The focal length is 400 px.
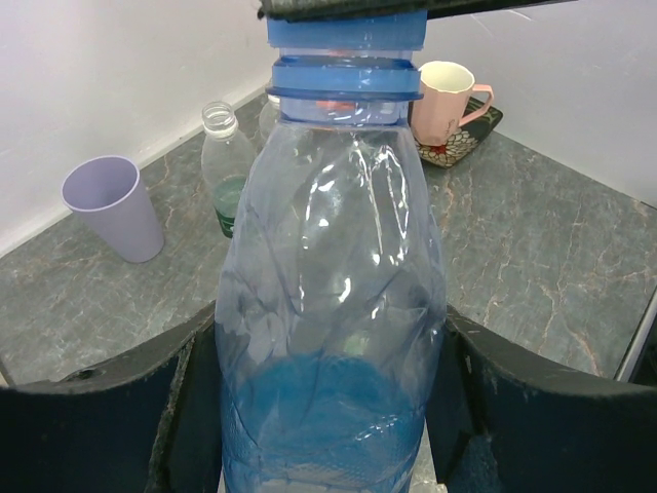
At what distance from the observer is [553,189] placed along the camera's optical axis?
628 mm

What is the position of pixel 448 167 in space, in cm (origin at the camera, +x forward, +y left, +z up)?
(63.4, -17.9, 12.7)

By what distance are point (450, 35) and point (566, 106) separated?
23.1cm

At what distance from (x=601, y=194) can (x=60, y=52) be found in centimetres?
79.1

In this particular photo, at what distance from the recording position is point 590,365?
0.469 meters

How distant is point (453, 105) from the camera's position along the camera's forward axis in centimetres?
58.6

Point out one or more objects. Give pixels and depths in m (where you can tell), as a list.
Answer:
- green label (226, 223)
- blue label (320, 421): 0.083 m

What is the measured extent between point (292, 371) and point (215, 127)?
34.3 cm

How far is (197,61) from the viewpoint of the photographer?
66.2cm

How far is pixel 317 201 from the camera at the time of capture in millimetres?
82

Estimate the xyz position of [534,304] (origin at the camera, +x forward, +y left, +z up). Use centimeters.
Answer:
(51.3, -25.7, -7.3)

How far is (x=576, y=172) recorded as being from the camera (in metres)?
0.649

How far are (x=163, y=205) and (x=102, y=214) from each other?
6.49 inches

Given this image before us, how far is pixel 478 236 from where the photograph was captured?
574mm

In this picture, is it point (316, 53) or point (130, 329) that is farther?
point (130, 329)

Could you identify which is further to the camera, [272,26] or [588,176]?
[588,176]

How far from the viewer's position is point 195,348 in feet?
0.297

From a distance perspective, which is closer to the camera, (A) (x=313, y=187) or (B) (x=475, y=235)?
(A) (x=313, y=187)
